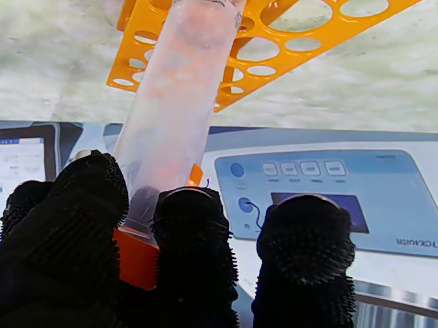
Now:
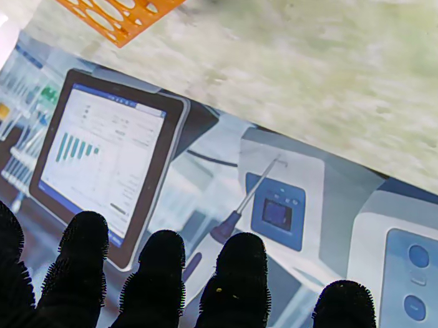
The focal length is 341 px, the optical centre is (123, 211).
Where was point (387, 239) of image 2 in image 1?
[215, 167]
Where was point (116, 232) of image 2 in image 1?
hidden
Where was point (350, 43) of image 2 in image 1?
[75, 61]
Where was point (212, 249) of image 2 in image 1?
hidden
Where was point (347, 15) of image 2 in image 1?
[58, 49]
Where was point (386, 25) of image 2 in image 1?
[76, 49]
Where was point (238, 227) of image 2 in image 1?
hidden
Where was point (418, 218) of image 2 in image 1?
[228, 145]
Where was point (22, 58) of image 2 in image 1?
out of view
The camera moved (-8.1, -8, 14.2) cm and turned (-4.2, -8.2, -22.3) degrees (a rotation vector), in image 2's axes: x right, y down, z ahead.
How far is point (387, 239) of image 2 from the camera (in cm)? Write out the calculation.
Same point in image 1: (215, 167)
Lens distortion: small
With the camera's turn undone = (215, 167) rotated by (4.2, 8.2, 22.3) degrees = (285, 189)
Parallax in x = 285 − 387 = -102 px
Pixels from centre = 285 − 123 = 162 px
Depth = (focal length × move right − pixels from centre × move ahead) / parallax = (341 × (-8.1) − 162 × 14.2) / (-102) = (-2762.1 − 2300.4) / (-102) = -5062.5 / (-102) = 49.6 cm
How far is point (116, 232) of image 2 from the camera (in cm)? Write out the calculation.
Same point in image 1: hidden, so can't triangulate
Depth by eye ≈ 73.9 cm
